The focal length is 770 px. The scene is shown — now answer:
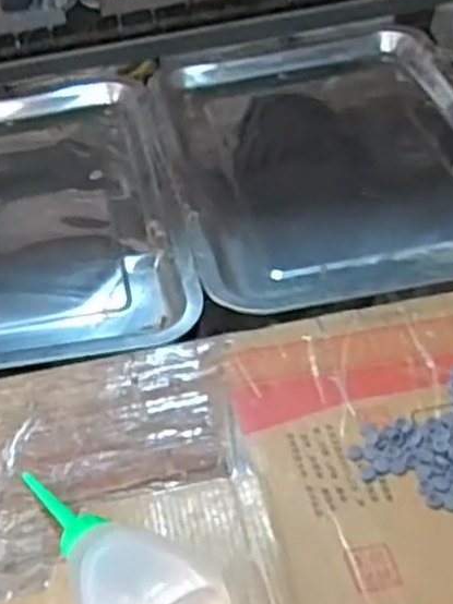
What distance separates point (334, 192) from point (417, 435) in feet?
0.876

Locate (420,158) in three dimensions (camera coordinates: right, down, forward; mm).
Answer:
(161, -118, 677)

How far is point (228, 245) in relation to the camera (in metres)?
0.586

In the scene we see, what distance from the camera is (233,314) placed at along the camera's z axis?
526 millimetres

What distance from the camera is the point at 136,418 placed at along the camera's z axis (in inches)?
18.49

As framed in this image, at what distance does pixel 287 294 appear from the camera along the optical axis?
1.763 feet

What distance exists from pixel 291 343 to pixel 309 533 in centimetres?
13.4

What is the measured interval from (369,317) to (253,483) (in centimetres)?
14.8

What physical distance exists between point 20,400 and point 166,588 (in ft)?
0.658

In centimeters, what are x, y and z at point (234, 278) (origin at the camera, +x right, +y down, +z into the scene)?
(0.5, -1.6, 55.9)

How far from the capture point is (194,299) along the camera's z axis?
542mm

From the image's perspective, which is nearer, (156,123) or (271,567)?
(271,567)

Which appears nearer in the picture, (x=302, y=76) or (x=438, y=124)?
(x=438, y=124)

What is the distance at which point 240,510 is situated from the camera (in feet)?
1.373

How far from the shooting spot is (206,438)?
0.455 metres

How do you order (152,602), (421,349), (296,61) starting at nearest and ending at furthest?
1. (152,602)
2. (421,349)
3. (296,61)

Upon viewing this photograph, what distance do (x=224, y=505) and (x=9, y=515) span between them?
0.404ft

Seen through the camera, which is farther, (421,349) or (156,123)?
(156,123)

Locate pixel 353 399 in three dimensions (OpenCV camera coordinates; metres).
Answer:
(0.076, 0.059, 0.469)

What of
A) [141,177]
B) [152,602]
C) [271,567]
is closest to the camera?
[152,602]

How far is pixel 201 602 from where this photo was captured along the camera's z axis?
33.2 centimetres

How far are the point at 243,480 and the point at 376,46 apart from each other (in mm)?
521

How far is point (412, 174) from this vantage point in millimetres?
662
